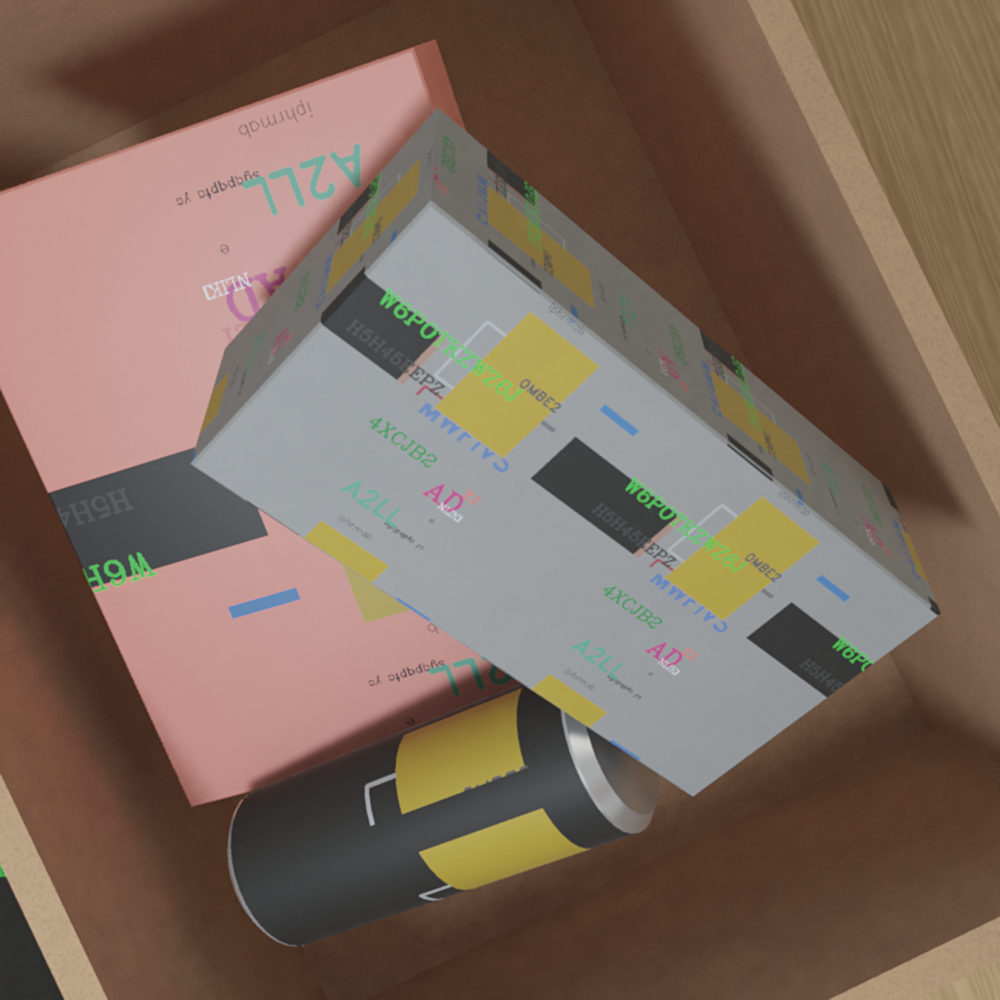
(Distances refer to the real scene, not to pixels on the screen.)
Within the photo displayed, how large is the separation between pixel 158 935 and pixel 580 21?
40.5 centimetres

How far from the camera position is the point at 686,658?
389 millimetres

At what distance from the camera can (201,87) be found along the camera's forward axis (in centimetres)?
61.2

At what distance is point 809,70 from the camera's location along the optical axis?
1.312 ft

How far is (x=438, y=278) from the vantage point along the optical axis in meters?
0.32

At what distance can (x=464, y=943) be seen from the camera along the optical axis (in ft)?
2.01

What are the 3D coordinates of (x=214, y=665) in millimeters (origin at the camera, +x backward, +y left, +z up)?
(-470, 93, -54)

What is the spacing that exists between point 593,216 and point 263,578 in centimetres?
24.5

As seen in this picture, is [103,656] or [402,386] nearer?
[402,386]

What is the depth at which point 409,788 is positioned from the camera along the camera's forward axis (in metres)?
0.43

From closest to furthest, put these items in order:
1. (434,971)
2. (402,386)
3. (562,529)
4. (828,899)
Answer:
(402,386)
(562,529)
(828,899)
(434,971)

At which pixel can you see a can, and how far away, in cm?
[431, 816], 42.4 cm

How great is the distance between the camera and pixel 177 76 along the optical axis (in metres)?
0.59

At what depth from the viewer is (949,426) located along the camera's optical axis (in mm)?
403

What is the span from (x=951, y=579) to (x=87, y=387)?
0.28 metres

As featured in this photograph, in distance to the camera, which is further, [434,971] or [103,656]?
[434,971]

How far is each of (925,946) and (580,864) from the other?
0.23 m

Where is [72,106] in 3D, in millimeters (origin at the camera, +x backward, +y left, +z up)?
(-570, 169, 155)
